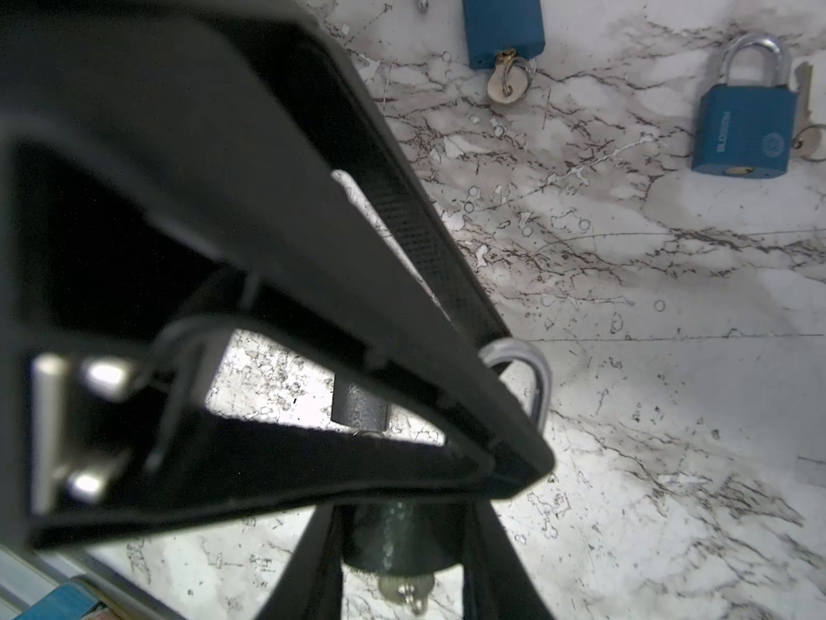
**Compared with panning right, does panning the camera left carry less or more chance of the silver shackle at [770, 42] blocking the middle of the view?
[A] more
[B] less**
[B]

**If the gripper and the silver shackle were listed in the camera's left-to-right order, would the silver shackle come last?
[A] yes
[B] no**
[A]

